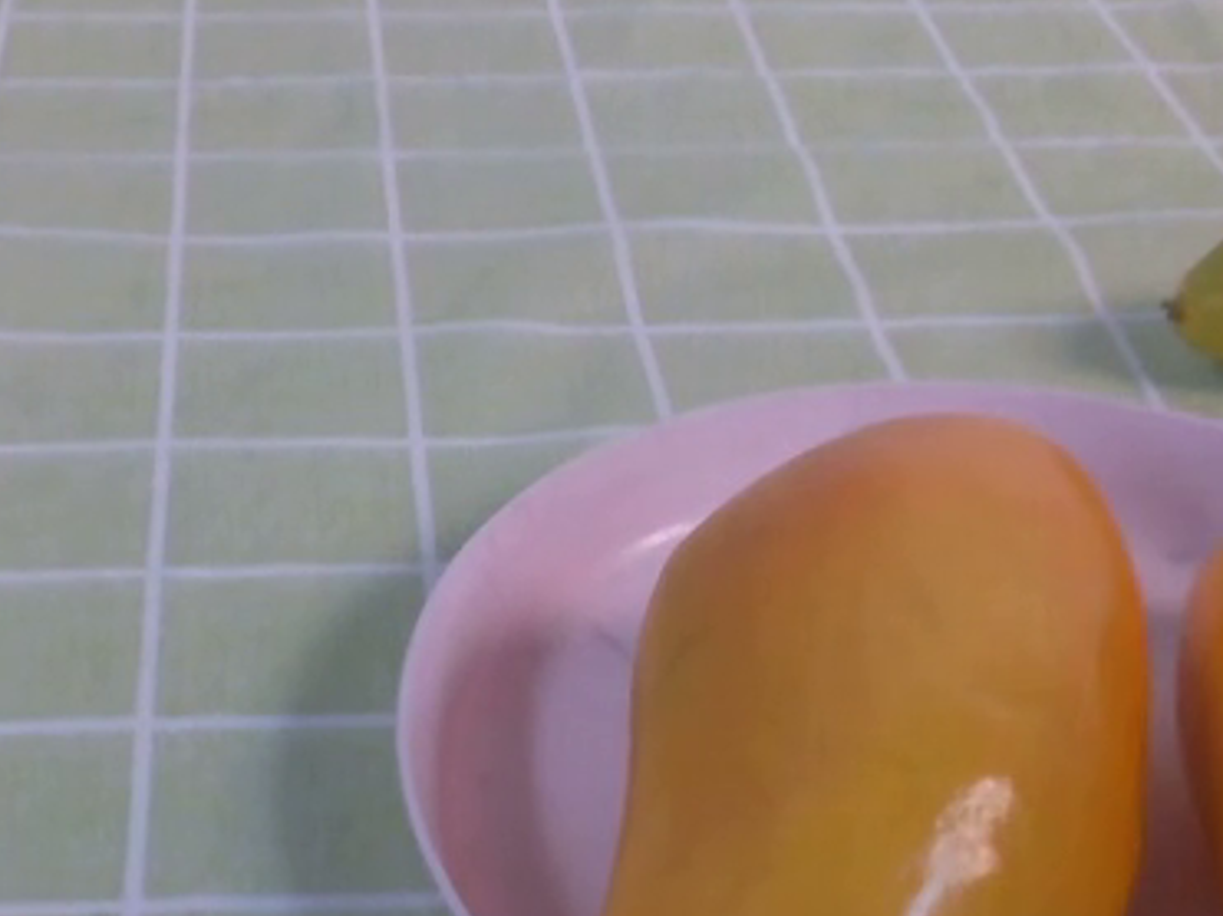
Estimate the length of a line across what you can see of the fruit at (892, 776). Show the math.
Actual size ≈ 6.2 cm
Endpoints: (634, 742), (1140, 810)
Apparent size = √((1140 − 634)² + (810 − 742)²) = 511 px
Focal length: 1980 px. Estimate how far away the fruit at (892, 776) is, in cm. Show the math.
Depth = focal length × actual size ÷ apparent size = 1980 × 6.2 ÷ 511 = 24.0 cm
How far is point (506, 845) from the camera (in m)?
0.297
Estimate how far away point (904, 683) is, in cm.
23.9
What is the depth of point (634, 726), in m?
0.269
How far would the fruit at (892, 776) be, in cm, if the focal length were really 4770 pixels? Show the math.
Depth = focal length × actual size ÷ apparent size = 4770 × 6.2 ÷ 511 = 57.9 cm
